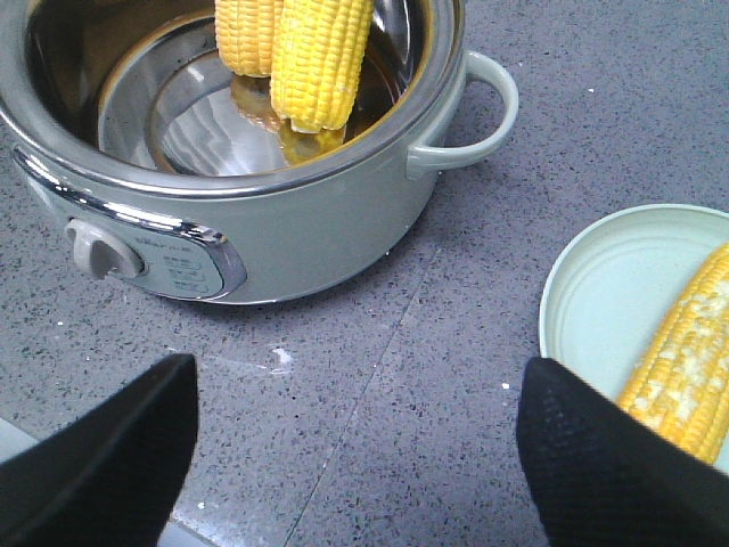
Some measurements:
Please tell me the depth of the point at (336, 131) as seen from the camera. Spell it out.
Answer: three hundred fifty-one millimetres
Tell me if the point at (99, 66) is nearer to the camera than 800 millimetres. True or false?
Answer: true
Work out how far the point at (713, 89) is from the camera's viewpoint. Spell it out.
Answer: four hundred sixty-one millimetres
